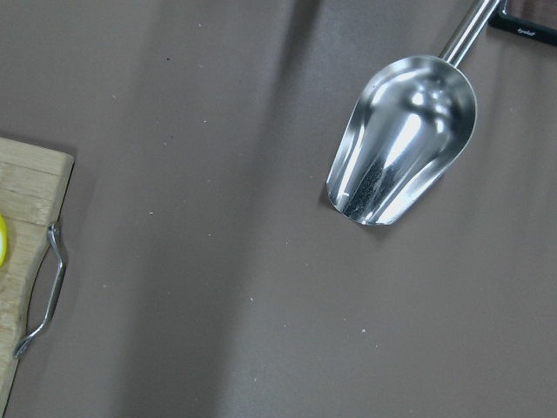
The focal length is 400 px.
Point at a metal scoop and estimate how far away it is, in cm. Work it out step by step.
Pixel: (412, 119)
Edges: (374, 76), (468, 139)
Apparent size = sqrt((468 - 374)**2 + (139 - 76)**2) = 113 px
Physical size ~ 9.5 cm
Depth = focal length * physical size / apparent size = 400 * 9.5 / 113 = 33.6 cm
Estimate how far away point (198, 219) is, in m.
0.359
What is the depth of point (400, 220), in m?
0.363
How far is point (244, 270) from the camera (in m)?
0.357
